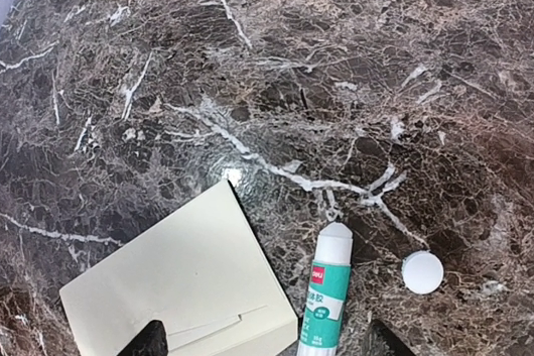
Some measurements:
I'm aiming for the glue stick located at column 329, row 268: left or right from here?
Right.
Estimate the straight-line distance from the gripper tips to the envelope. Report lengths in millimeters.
Approximately 156 mm.
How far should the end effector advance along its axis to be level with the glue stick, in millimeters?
Approximately 83 mm.
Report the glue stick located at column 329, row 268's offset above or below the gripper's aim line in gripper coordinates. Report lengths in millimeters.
Down by 49 mm.
